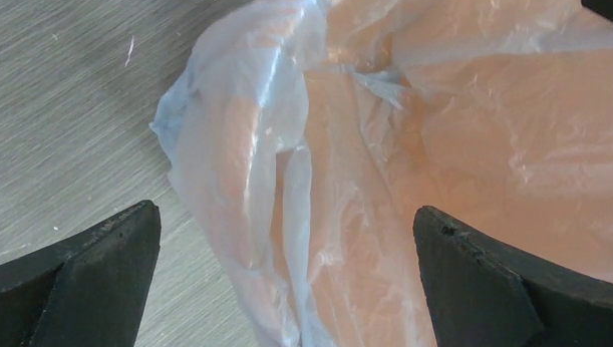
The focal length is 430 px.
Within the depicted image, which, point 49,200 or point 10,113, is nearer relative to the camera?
point 10,113

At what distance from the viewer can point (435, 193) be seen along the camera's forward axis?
33.9 centimetres

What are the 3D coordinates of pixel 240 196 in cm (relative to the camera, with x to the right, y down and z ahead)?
(-2.6, 0.9, 16.6)

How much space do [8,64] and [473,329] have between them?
0.365 metres

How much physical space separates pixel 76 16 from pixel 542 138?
350 millimetres

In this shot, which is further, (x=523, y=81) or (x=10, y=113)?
(x=10, y=113)

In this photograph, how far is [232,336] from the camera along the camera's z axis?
16.99 inches

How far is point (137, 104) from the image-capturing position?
1.172 feet

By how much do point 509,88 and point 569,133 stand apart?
0.163 feet

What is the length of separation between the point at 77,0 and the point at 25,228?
189 millimetres

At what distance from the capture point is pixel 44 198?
34.9 cm

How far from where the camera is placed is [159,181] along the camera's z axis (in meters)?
0.376

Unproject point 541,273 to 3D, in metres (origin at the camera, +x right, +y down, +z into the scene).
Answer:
(0.046, 0.019, 0.086)

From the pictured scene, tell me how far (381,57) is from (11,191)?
1.049 ft

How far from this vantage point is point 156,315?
40.1 centimetres

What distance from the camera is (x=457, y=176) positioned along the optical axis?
329mm

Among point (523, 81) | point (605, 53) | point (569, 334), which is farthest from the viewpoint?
point (523, 81)

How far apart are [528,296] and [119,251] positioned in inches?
3.74

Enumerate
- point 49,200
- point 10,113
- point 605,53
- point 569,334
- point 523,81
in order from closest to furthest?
point 569,334 → point 605,53 → point 523,81 → point 10,113 → point 49,200

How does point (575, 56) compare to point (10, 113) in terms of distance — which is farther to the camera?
point (10, 113)

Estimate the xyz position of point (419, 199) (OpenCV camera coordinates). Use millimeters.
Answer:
(89, 20, 346)

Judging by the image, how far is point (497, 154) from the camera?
0.304 m

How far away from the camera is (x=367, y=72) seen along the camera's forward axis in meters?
0.369
